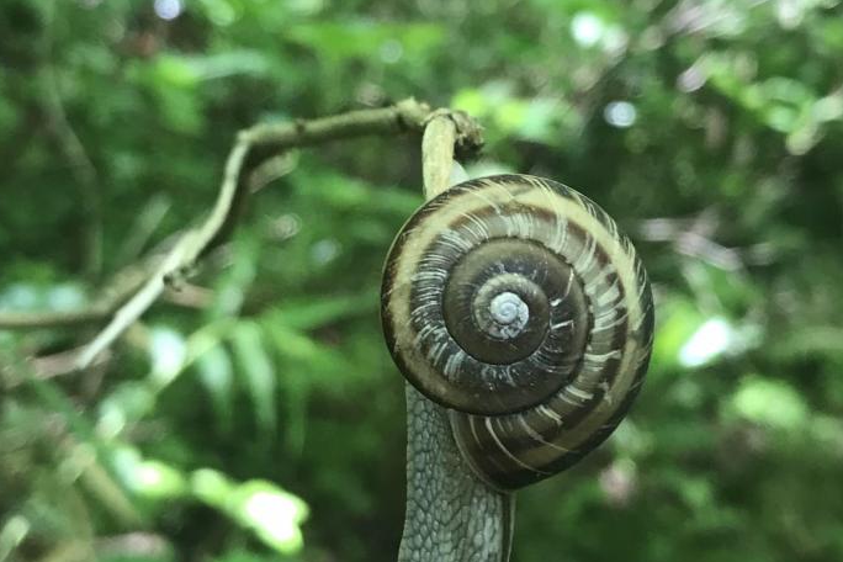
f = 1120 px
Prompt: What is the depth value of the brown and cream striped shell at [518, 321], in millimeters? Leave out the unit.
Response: 115

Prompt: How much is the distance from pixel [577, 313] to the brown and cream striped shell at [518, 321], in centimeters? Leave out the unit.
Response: 0.7

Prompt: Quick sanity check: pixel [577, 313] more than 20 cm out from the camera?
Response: no

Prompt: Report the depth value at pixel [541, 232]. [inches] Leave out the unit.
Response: 4.6

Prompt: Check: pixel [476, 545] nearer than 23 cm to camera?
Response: yes

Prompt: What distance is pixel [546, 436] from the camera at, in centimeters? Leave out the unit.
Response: 11.7

